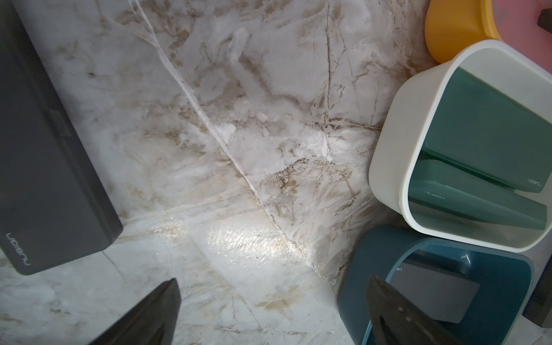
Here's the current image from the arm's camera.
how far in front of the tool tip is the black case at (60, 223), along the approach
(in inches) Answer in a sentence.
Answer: For the fingertips to be even with the black case at (60, 223), the arm must advance 2.2in.
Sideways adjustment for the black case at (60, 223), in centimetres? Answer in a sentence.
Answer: The horizontal offset in the image from the tool tip to the black case at (60, 223) is 16.4cm left.
